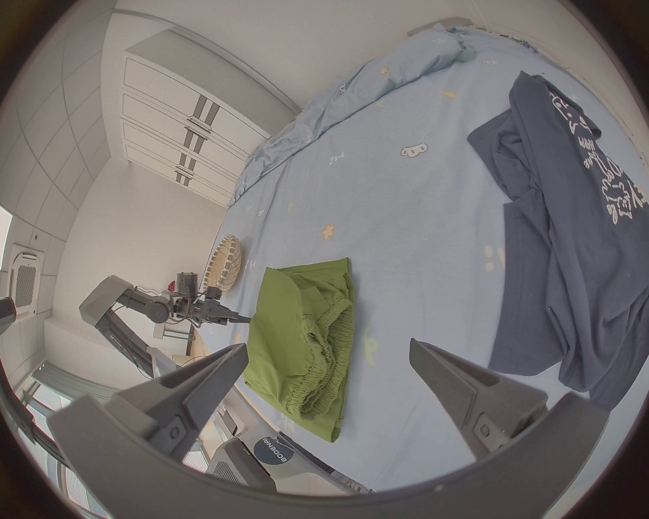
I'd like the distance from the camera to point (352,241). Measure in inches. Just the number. 12.4
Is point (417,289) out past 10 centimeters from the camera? yes
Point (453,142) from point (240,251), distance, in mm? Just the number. 688
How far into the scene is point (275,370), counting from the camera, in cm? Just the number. 24.8
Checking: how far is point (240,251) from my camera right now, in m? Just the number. 0.619
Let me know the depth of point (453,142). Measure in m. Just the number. 0.228
